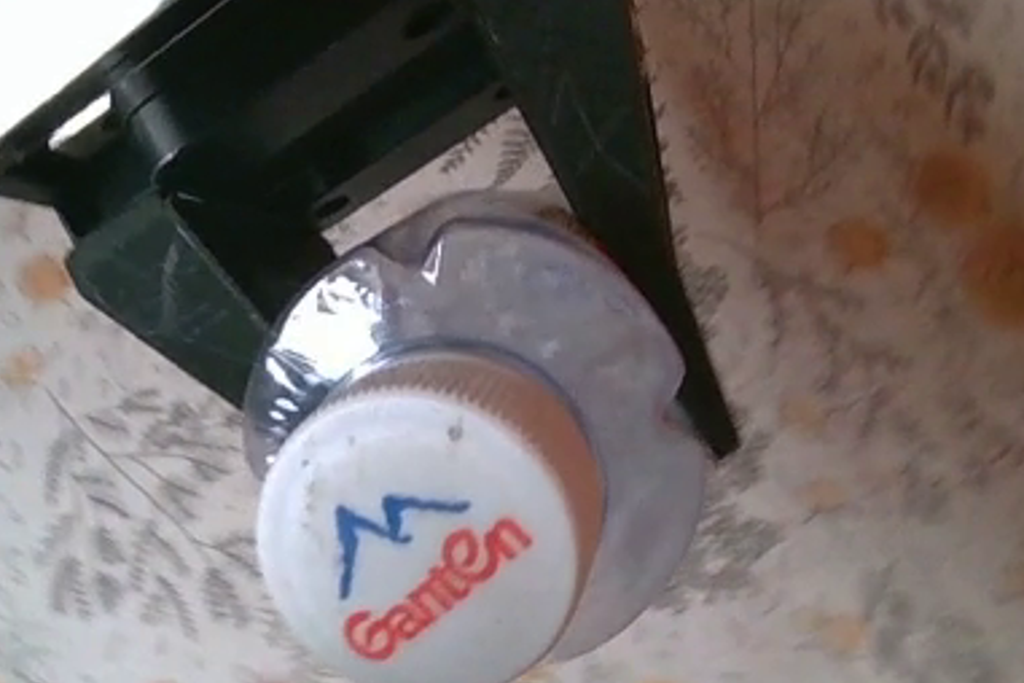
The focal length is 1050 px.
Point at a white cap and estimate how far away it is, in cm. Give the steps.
Pixel: (431, 533)
Opposite edges: (281, 607), (589, 453)
Span in pixels = sqrt((589 - 281)**2 + (607 - 453)**2) = 344 px
True span ~ 3.2 cm
Depth = focal length * true span / span in pixels = 1050 * 3.2 / 344 = 9.8 cm
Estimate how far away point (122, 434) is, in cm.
39.0
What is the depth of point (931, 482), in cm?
35.4
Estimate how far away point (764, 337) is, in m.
0.371
